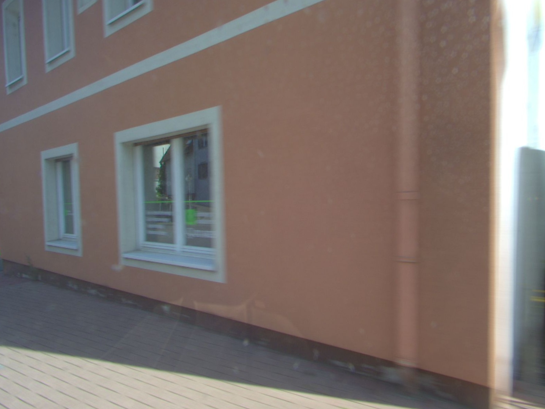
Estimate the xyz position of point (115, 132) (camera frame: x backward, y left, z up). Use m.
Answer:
(-5.05, 2.09, 0.92)

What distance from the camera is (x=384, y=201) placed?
2541 millimetres

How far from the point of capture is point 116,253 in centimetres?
536

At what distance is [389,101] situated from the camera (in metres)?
2.50

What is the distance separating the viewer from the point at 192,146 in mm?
3980

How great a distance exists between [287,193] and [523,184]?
6450 mm

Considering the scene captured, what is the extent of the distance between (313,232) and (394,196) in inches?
29.6

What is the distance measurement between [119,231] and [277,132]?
3480 mm

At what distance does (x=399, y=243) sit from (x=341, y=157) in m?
0.77

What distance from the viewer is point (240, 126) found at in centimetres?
349

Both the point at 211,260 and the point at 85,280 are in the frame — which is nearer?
the point at 211,260

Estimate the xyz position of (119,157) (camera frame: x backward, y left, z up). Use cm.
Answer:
(-554, 225, 67)

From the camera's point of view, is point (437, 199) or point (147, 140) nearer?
point (437, 199)

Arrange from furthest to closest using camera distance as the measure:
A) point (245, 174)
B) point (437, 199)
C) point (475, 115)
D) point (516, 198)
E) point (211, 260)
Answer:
point (516, 198), point (475, 115), point (211, 260), point (245, 174), point (437, 199)

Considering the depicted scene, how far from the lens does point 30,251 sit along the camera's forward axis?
24.4 feet

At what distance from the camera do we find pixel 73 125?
591cm

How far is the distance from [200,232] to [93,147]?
104 inches

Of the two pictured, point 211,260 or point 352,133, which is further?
point 211,260

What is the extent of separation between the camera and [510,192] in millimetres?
5973

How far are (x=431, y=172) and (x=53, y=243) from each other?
6.92 meters

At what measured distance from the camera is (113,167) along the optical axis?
219 inches

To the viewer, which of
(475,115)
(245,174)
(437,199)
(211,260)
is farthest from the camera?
(475,115)

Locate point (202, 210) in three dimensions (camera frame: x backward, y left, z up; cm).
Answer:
(-389, 73, -6)
